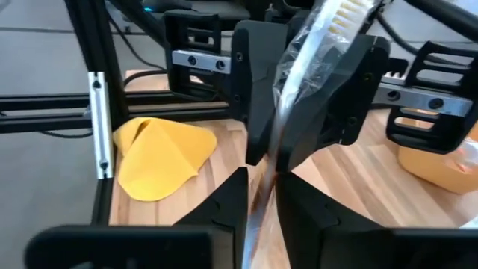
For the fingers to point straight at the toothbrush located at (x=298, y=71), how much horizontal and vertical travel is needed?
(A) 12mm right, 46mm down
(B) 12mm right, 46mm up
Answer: B
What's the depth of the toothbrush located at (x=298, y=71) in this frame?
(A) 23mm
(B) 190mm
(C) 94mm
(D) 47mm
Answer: C
